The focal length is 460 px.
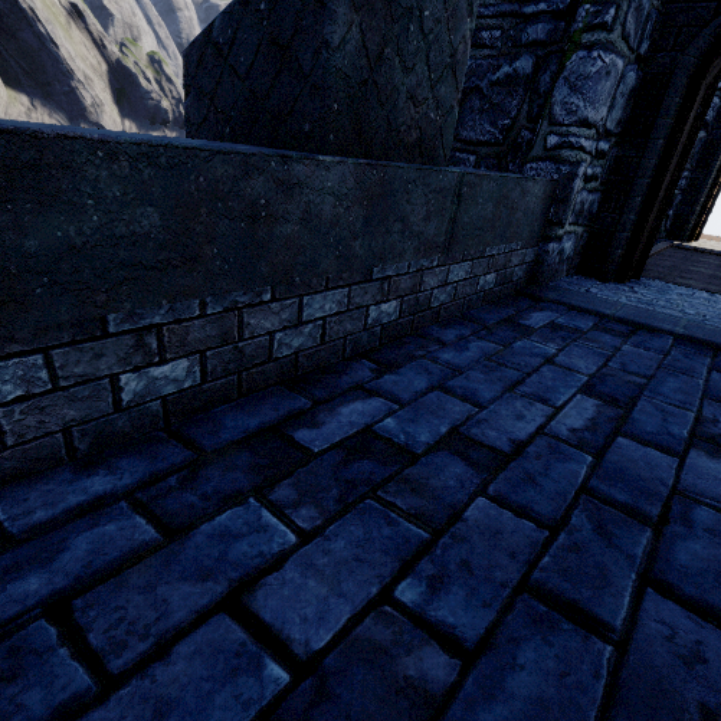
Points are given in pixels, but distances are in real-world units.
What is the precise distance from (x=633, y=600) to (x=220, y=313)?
5.77ft

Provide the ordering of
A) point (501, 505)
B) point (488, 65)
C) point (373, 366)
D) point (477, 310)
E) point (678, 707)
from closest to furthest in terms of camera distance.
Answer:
point (678, 707)
point (501, 505)
point (373, 366)
point (477, 310)
point (488, 65)

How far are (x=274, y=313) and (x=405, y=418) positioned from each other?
2.58ft

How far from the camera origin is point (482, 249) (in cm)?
374

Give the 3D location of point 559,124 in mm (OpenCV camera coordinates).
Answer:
(1803, -2135, 4457)

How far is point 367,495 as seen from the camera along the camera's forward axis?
1626 millimetres

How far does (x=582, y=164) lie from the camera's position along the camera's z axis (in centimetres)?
458

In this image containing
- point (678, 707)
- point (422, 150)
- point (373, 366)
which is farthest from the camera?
point (422, 150)

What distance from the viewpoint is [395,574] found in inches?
53.1

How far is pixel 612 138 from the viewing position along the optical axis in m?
5.04

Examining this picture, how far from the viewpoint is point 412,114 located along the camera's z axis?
291cm

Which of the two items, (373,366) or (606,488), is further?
(373,366)

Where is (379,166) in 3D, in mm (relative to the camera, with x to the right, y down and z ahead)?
(88, -961, 2385)

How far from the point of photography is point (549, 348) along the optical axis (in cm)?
331

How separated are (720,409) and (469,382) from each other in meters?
1.48

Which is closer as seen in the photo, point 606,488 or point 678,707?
point 678,707

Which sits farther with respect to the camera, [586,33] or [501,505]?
[586,33]

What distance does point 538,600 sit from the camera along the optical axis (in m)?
1.30

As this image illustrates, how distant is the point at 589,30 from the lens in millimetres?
4170

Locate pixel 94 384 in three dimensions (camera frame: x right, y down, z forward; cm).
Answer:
(-93, 9, 157)

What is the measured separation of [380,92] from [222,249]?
1.46 m

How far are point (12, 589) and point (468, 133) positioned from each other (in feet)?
17.8

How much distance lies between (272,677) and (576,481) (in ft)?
4.59
